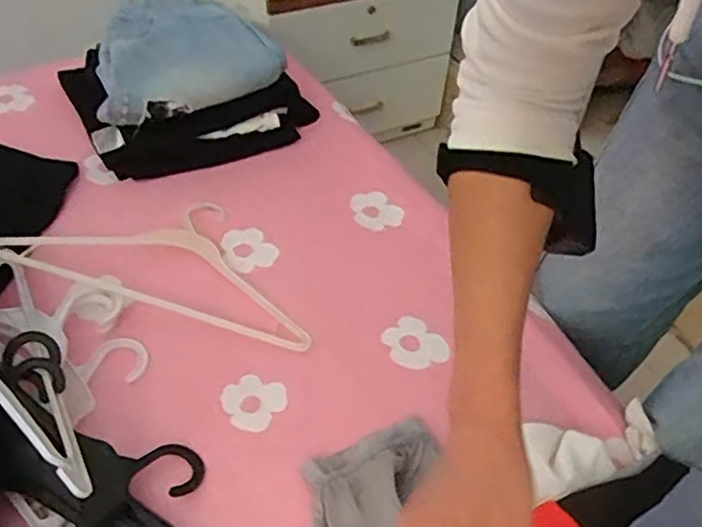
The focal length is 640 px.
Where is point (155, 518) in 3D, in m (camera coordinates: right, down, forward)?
(-0.174, 0.227, 0.546)

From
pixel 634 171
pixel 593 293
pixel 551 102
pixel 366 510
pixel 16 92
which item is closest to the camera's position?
pixel 551 102

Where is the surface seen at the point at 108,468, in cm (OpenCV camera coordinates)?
(-21.8, 18.5, 55.7)

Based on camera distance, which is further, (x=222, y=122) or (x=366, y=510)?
(x=222, y=122)

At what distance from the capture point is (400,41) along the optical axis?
1.67m

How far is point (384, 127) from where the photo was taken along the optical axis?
5.882 feet

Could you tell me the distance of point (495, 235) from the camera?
0.40m

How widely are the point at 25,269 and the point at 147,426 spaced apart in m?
0.24

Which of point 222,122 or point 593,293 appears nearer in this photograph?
point 593,293

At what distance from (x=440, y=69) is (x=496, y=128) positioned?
1485 mm

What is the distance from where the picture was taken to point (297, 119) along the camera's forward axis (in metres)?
1.00

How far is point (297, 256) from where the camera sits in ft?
2.74

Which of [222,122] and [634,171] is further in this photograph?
[222,122]

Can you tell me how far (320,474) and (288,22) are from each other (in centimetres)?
112.8

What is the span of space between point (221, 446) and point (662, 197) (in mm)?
501

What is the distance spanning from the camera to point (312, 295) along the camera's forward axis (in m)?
0.81

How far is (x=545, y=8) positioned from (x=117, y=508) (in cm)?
49.9

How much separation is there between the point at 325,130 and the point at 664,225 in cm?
54.9

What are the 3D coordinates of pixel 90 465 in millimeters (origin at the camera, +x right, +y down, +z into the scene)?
(-232, 180, 550)

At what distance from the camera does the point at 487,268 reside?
1.297ft

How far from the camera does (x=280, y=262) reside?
0.82 meters

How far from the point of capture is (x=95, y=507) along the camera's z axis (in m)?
0.53

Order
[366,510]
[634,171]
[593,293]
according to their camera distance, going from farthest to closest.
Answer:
[593,293], [634,171], [366,510]
